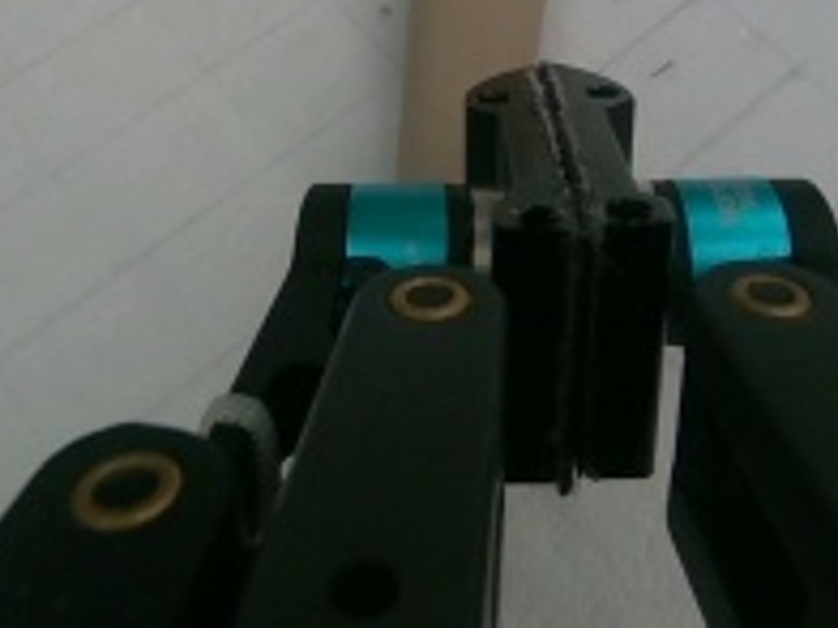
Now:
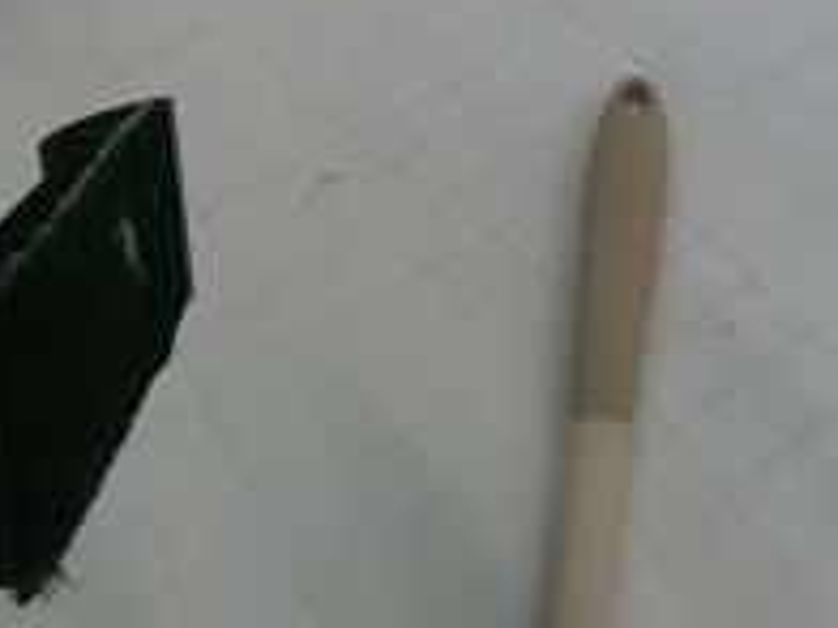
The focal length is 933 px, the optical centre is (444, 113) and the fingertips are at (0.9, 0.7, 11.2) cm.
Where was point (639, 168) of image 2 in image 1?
out of view
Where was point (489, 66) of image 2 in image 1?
out of view
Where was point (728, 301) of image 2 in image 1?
[667, 22]
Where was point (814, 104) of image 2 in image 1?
out of view
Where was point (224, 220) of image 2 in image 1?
out of view
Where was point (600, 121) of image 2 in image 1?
out of view
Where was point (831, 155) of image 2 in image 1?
out of view
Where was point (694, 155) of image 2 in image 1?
out of view
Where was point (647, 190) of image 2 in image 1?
out of view
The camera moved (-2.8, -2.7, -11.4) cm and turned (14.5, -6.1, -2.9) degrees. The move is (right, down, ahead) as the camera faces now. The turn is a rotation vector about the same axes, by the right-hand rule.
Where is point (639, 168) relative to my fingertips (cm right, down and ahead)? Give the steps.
Same point in image 1: out of view, so can't triangulate
Depth ~ 27.3 cm
Right of the camera = (x - centre x) * depth / focal length = (639 - 444) * 27.3 / 933 = 5.7 cm
Down from the camera = (y - centre y) * depth / focal length = (168 - 113) * 27.3 / 933 = 1.6 cm
Offset = (right, down, depth) - fingertips = (5.7, 1.6, 27.3) - (0.9, 0.7, 11.2) = (4.8, 0.9, 16.1) cm
If I closed now, would that point be between the fingertips? no
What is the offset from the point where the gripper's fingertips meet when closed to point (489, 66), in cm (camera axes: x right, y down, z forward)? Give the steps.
Same point in image 1: out of view, so can't triangulate
Depth ~ 32.7 cm
Right of the camera = (x - centre x) * depth / focal length = (489 - 444) * 32.7 / 933 = 1.6 cm
Down from the camera = (y - centre y) * depth / focal length = (66 - 113) * 32.7 / 933 = -1.6 cm
Offset = (right, down, depth) - fingertips = (1.6, -1.6, 32.7) - (0.9, 0.7, 11.2) = (0.7, -2.3, 21.5) cm
If I closed now, would that point be between the fingertips? no
